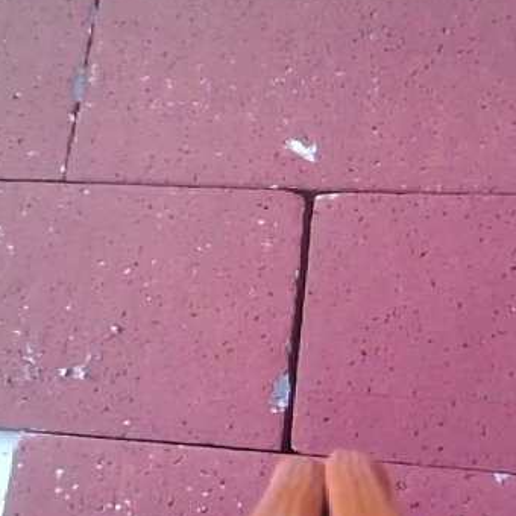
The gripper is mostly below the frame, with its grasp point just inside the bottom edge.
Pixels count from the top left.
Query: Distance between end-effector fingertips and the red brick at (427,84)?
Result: That's about 27 cm.
